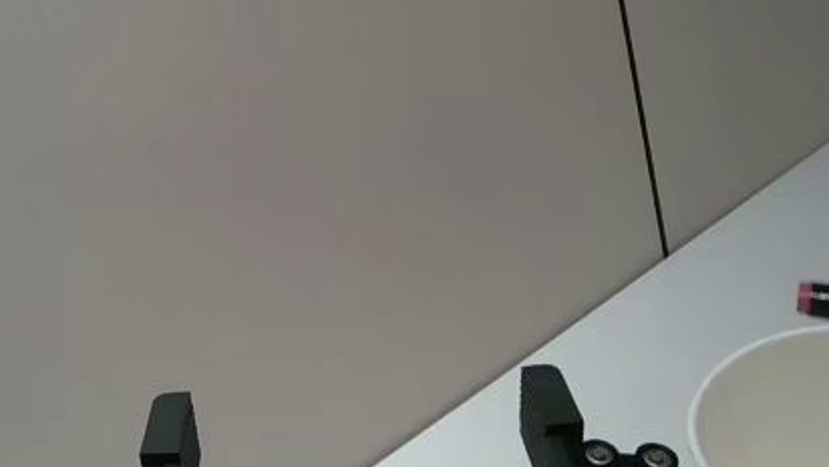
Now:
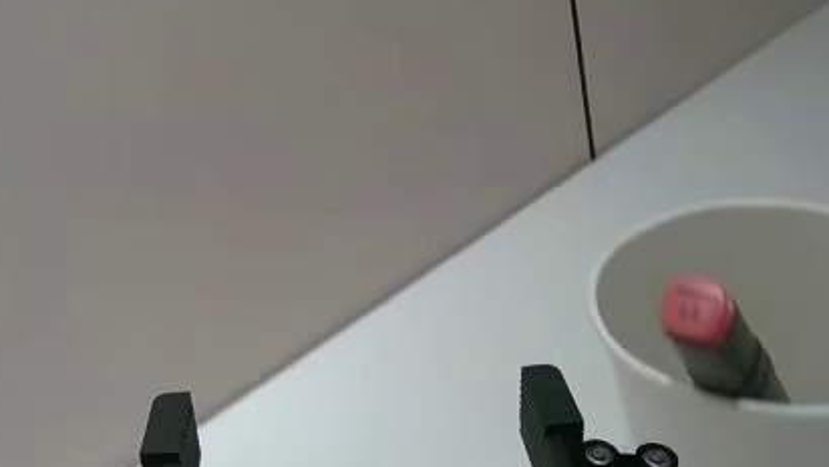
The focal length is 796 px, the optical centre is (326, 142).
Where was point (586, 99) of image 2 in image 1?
[656, 193]
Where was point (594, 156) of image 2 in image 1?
[667, 252]
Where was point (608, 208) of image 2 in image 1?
[685, 306]
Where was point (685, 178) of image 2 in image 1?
[764, 273]
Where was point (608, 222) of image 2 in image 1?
[685, 321]
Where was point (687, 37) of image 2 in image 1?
[757, 127]
